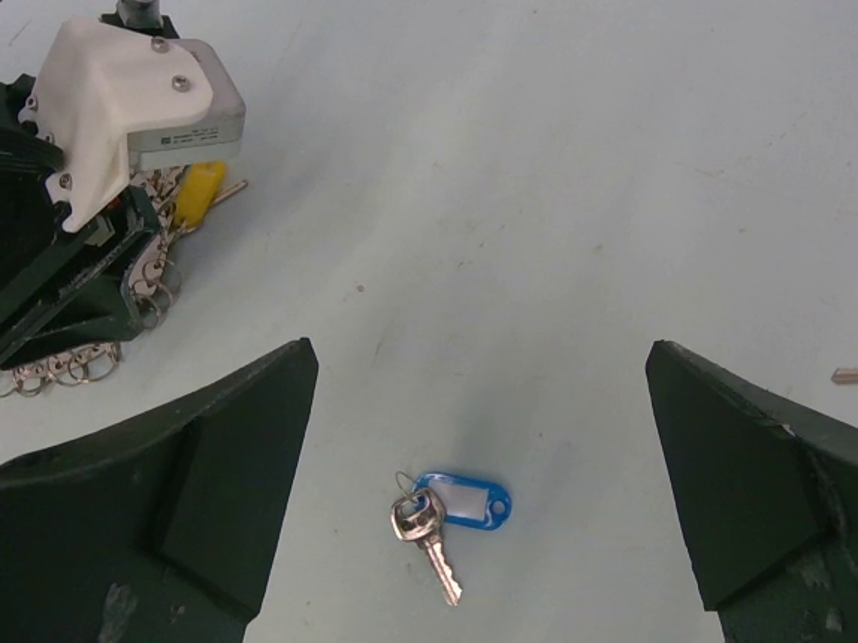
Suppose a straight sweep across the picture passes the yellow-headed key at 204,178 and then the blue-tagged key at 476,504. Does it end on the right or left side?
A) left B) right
B) right
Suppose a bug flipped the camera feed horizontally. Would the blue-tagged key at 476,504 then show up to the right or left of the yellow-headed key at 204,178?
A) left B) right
A) left
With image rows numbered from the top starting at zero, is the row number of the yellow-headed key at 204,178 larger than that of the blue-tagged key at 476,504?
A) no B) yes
A) no
